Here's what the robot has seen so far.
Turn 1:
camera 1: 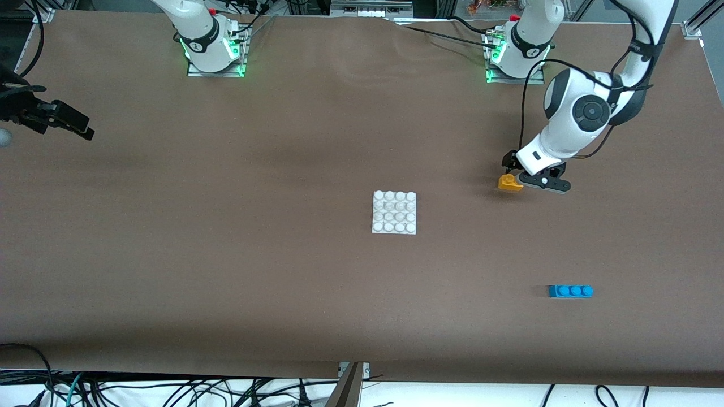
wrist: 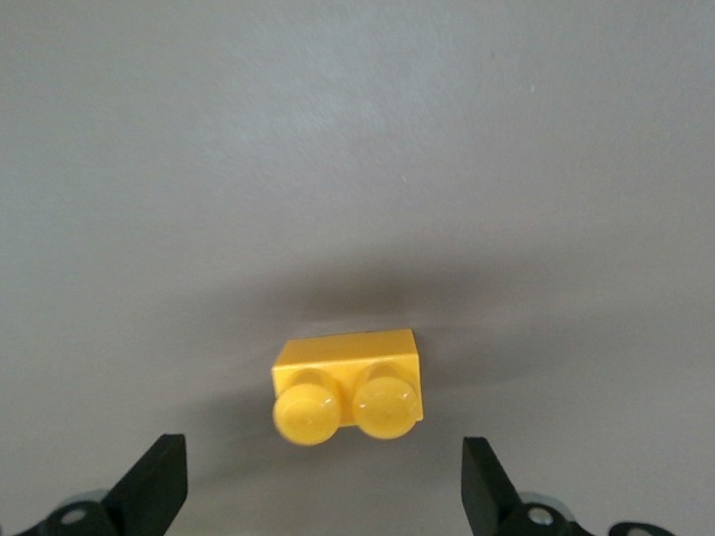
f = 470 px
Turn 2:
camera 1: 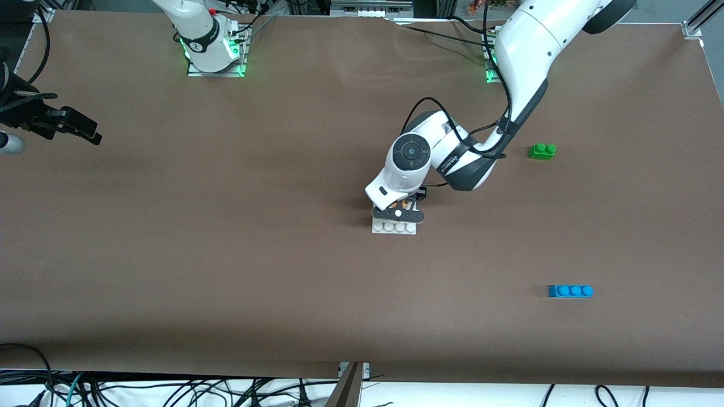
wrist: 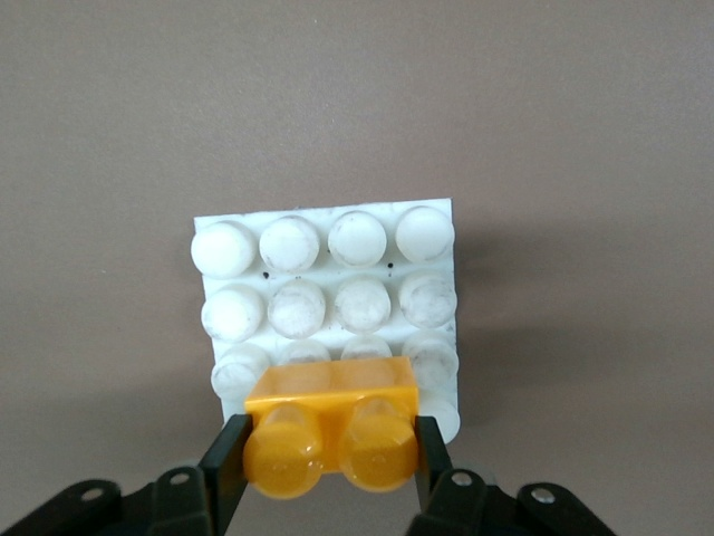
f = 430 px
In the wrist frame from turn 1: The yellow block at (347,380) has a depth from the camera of 19.5 centimeters.
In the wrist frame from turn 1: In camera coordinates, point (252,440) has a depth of 23.9 centimeters.
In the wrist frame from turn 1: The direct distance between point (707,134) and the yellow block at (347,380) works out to 19.8 centimeters.
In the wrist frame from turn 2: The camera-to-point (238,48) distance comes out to 20.3 centimeters.
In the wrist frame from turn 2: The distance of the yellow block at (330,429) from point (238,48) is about 17.6 centimeters.
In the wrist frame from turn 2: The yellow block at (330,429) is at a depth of 15.5 centimeters.
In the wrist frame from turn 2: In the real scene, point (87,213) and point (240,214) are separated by 7.7 centimeters, point to point.
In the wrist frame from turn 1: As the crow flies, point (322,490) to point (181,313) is 11.8 centimeters.
